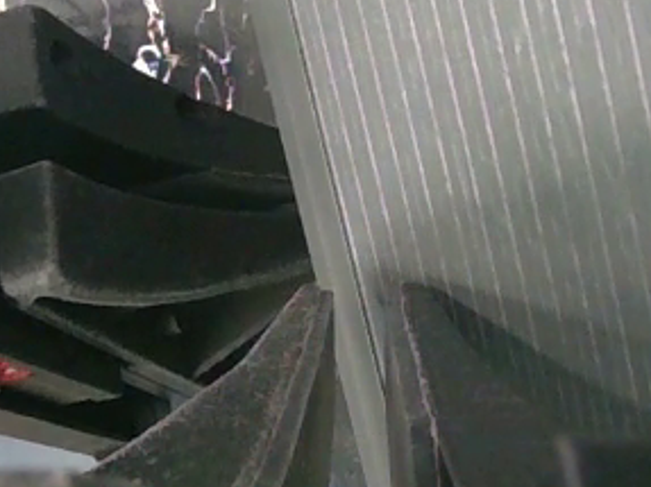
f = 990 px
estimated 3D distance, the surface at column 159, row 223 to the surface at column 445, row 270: 58 mm
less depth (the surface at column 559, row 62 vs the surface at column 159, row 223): The surface at column 559, row 62
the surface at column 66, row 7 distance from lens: 428 mm
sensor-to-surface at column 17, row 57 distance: 168 mm
